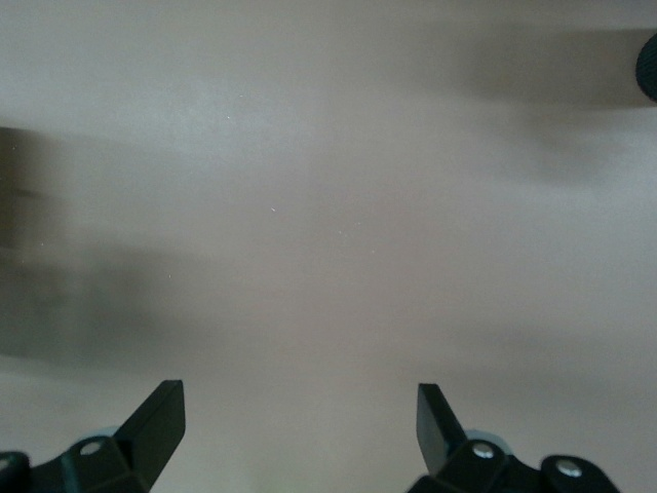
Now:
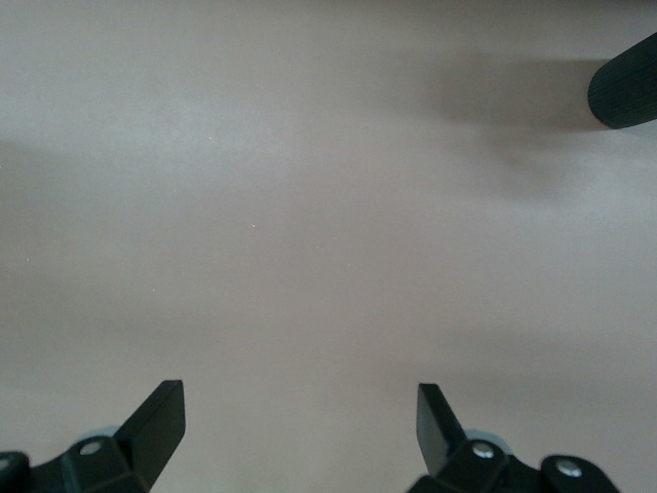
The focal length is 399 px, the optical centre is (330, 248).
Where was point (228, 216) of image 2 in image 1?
[247, 199]
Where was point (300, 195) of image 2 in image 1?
[322, 178]
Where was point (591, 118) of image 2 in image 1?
[639, 94]
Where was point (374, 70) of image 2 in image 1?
[402, 43]
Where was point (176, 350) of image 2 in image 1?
[192, 339]
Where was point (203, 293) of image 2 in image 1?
[221, 280]
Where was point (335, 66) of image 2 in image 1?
[360, 39]
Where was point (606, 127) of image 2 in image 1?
[654, 104]
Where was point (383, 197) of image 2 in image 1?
[410, 180]
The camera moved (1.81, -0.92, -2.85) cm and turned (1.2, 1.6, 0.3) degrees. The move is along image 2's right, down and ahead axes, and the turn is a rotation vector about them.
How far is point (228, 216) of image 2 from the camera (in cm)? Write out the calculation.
Same point in image 1: (247, 199)
Lens distortion: small
With the camera's turn undone = (247, 199) rotated by (-1.2, -1.6, -0.3) degrees = (235, 208)
Parallax in y = 208 − 216 = -8 px, too small to triangulate
Depth ≈ 59.5 cm
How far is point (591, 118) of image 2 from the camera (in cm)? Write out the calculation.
Same point in image 1: (639, 94)
Lens distortion: small
With the camera's turn undone = (639, 94) rotated by (-1.2, -1.6, -0.3) degrees = (619, 105)
Parallax in x = 619 − 591 = 28 px
Pixels from centre = 619 − 330 = 289 px
Depth = (focal length × move right − pixels from centre × move ahead) ÷ parallax = (399 × 1.81 − 289 × (-2.85)) ÷ 28 = (722.19 − (-823.65)) ÷ 28 = 1545.84 ÷ 28 = 55.2 cm
